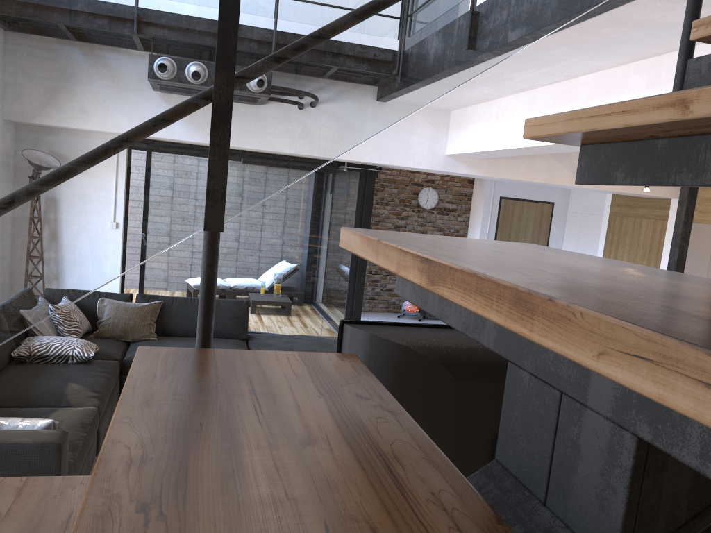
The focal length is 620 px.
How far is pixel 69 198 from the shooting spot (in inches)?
33.0

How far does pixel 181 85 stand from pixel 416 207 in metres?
9.49

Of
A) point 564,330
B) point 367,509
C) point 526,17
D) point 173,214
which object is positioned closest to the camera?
point 564,330

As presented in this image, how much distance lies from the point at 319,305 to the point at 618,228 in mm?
4261

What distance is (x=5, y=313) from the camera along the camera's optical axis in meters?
0.84

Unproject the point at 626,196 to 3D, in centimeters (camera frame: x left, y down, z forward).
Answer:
(-360, -105, 818)

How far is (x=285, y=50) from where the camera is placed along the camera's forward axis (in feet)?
2.88

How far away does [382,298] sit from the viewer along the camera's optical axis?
10319 millimetres

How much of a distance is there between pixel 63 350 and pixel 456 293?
4.26 m

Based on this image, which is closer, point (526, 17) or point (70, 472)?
point (526, 17)

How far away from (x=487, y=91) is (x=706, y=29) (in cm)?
437

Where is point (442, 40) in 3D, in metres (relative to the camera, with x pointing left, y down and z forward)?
(-0.13, -0.36, 0.93)

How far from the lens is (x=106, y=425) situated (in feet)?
12.7

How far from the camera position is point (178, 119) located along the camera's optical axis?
0.86 meters

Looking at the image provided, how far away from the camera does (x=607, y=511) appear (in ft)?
1.37

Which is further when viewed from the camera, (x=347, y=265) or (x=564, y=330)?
(x=347, y=265)

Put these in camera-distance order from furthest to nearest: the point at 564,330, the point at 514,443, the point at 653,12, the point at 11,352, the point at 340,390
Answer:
1. the point at 11,352
2. the point at 653,12
3. the point at 340,390
4. the point at 514,443
5. the point at 564,330

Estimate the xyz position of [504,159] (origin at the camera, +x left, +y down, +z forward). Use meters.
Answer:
(-1.60, -1.25, 6.60)

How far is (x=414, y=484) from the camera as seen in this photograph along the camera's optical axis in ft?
1.68

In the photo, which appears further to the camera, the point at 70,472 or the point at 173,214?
the point at 70,472

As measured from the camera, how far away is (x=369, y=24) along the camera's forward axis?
90 centimetres

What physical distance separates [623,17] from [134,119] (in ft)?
9.11

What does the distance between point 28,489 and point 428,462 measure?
551 mm
